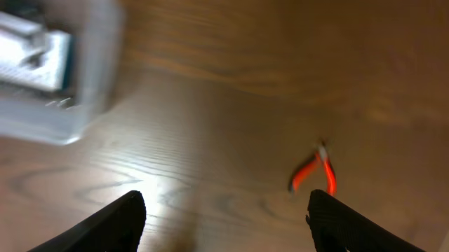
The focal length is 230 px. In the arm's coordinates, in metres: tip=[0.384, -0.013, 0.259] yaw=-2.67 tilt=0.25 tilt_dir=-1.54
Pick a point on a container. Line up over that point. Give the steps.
Container: at (66, 105)
Where the gripper would land: (204, 112)
Offset right in the image ≈ -0.207 m
Offset up in the image ≈ 0.012 m
Image right, in the arm's axes = (cos(yaw), sin(yaw)) = (cos(-2.67), sin(-2.67)) = (-0.891, -0.454)
Image up, in the arm's axes = (-sin(yaw), cos(yaw)) = (0.454, -0.891)
Move = offset right · image right + offset up · image up = -0.207 · (-0.891, -0.454) + 0.012 · (0.454, -0.891) = (0.190, 0.083) m
Target = tip + move = (0.384, -0.013) + (0.190, 0.083) = (0.574, 0.070) m
Distance to move = √(0.190² + 0.083²) = 0.207 m
Lined up already (within 0.02 m)? 0.207 ≥ 0.02, so no
